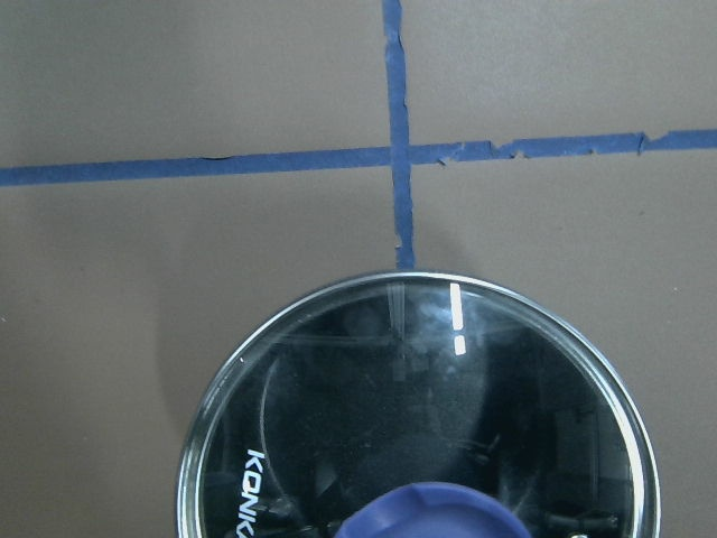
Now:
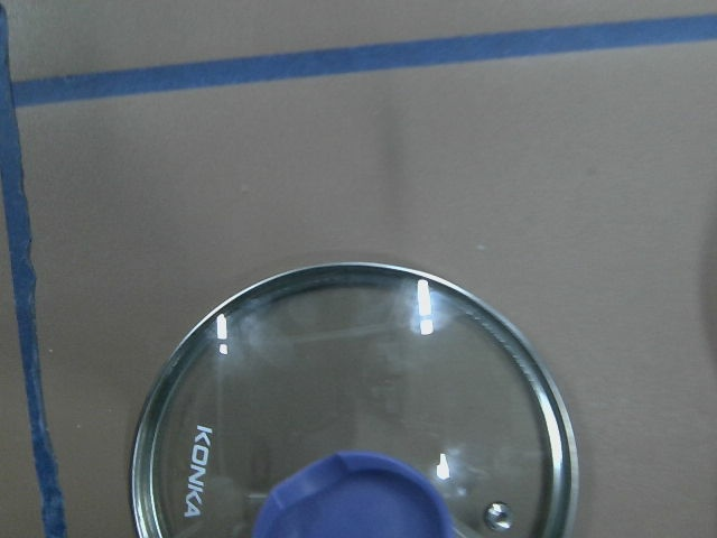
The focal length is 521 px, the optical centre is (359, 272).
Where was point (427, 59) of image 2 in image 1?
out of view
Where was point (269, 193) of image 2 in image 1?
out of view
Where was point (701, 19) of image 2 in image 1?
[159, 161]
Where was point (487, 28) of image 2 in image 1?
[6, 163]
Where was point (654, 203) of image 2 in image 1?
[125, 294]
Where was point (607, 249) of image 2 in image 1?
[91, 326]
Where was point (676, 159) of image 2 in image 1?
[140, 263]
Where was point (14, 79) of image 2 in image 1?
out of view
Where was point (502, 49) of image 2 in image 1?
[16, 179]
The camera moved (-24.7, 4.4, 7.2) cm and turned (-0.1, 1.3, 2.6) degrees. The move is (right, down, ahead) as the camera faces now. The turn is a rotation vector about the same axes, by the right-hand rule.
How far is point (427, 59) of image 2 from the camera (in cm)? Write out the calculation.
Same point in image 1: out of view, so can't triangulate
Depth by eye ≈ 20.1 cm
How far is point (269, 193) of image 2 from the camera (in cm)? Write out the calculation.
Same point in image 1: out of view, so can't triangulate
Depth by eye ≈ 20.4 cm
